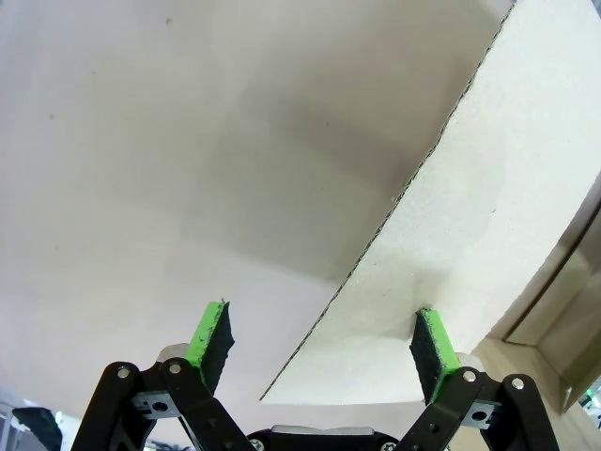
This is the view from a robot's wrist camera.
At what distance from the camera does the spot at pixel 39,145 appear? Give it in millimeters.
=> 174 millimeters
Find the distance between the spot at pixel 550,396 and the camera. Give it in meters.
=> 0.308 meters
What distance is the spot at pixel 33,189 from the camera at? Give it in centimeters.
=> 18.7 centimeters
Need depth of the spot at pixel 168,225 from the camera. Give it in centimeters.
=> 22.3 centimeters
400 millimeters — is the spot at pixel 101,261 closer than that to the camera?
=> Yep
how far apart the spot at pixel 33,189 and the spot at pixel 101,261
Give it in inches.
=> 3.0 inches
